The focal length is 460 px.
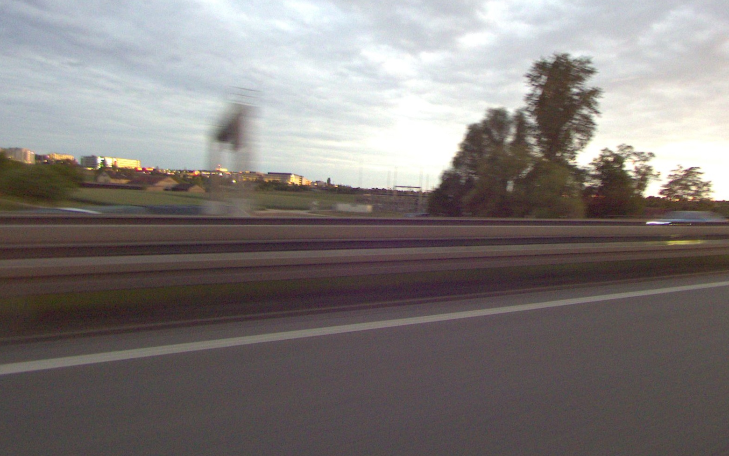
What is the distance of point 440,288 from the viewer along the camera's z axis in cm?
809

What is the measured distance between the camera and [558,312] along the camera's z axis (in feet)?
22.4

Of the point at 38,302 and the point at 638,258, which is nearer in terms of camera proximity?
the point at 38,302

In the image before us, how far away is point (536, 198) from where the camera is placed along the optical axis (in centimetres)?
6639

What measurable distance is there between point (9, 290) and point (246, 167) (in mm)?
23798

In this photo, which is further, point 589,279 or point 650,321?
point 589,279

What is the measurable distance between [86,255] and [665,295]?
33.6 ft

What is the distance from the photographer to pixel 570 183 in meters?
68.1

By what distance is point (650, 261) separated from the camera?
447 inches

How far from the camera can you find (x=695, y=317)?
6.46 m

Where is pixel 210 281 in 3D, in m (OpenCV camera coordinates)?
(-1.95, 0.66, 6.03)

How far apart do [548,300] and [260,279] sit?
480 centimetres

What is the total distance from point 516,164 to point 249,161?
172 feet

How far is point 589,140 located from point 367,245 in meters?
76.9

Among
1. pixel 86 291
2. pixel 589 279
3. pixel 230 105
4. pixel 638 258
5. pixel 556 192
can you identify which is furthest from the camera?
pixel 556 192

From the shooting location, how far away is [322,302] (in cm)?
690

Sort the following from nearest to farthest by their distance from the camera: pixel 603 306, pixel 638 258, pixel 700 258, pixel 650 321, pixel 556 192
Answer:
pixel 650 321
pixel 603 306
pixel 638 258
pixel 700 258
pixel 556 192

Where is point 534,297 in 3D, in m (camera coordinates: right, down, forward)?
(3.05, 1.19, 8.06)

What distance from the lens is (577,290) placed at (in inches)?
339

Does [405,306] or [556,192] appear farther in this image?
[556,192]

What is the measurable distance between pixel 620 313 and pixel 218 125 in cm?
3780

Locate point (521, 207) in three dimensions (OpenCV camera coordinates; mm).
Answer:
(24361, -3051, 69548)

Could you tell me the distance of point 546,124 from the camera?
3004 inches
